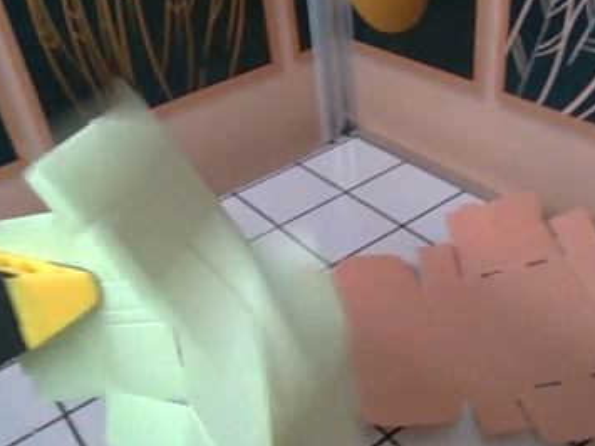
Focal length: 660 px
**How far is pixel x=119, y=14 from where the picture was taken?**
about 74.9 cm

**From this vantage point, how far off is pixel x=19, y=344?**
about 29.0 cm

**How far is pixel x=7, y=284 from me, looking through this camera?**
about 28.0 cm

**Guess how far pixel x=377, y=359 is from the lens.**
about 57.9 cm

